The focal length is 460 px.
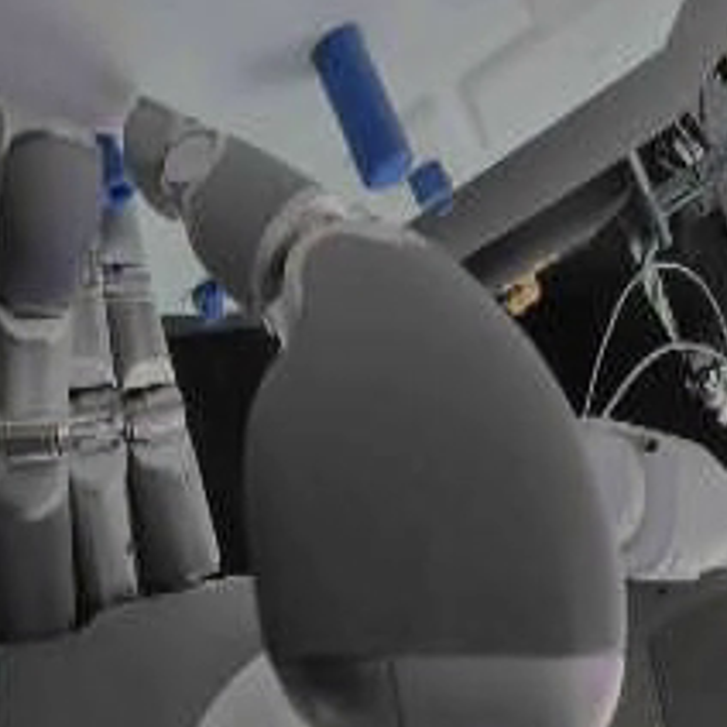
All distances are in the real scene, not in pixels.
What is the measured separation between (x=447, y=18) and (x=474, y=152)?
15.1 centimetres

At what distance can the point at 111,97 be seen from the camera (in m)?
0.104

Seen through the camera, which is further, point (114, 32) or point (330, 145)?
point (330, 145)

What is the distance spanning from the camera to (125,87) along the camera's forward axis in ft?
0.342

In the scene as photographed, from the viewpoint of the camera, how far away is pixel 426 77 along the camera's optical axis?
0.612ft

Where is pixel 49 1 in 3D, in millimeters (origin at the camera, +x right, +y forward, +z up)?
(-63, 69, 63)

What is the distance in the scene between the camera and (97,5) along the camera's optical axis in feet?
0.254

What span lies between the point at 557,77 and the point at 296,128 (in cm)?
17.2

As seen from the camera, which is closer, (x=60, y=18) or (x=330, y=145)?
(x=60, y=18)

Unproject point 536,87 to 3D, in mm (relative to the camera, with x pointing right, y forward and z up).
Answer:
(107, 247, 123)

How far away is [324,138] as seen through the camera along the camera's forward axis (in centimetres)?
18.8

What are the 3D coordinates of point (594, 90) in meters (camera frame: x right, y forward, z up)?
(0.179, 0.305, 0.151)

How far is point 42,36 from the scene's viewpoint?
7.5 centimetres

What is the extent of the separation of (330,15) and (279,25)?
18 mm

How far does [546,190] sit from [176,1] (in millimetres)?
588

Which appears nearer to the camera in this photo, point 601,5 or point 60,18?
point 60,18

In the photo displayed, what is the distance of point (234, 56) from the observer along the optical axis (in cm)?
11.9

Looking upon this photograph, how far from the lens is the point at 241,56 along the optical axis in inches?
4.75

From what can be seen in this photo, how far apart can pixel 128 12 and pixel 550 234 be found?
1.465 metres

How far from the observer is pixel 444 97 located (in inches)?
8.26

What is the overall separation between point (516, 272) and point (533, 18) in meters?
1.371
